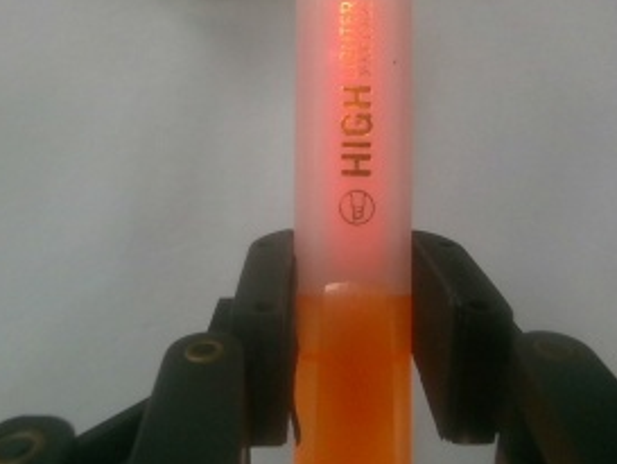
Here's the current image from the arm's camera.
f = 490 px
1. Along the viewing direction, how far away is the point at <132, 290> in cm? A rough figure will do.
16
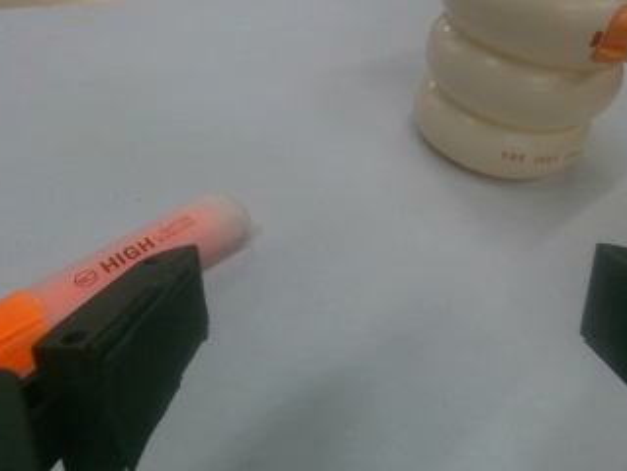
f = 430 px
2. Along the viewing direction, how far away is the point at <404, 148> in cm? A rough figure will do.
24
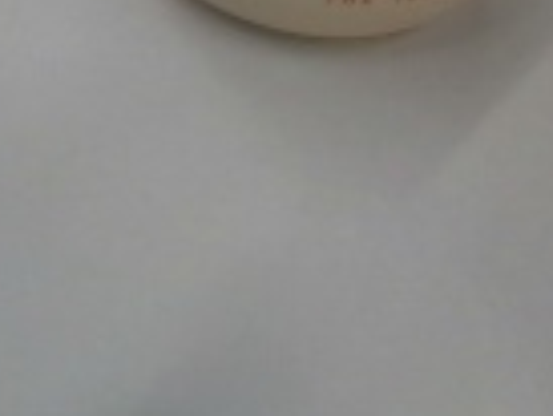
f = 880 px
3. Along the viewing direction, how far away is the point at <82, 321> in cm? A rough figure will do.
17
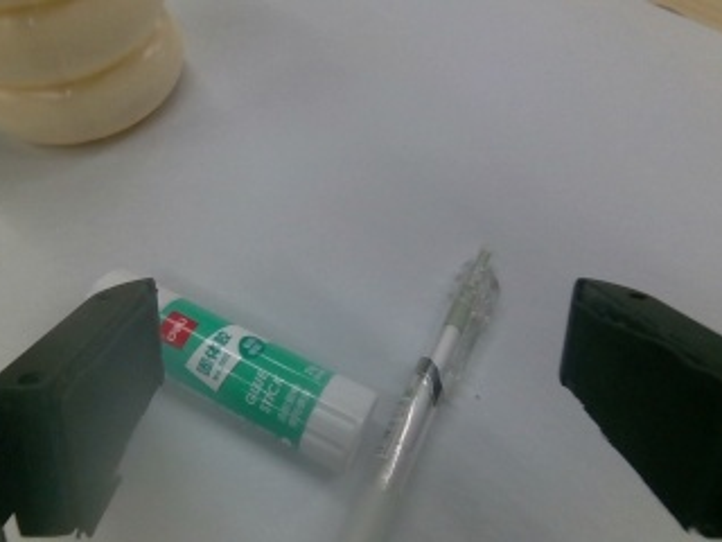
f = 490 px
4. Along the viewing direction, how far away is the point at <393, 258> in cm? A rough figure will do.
19
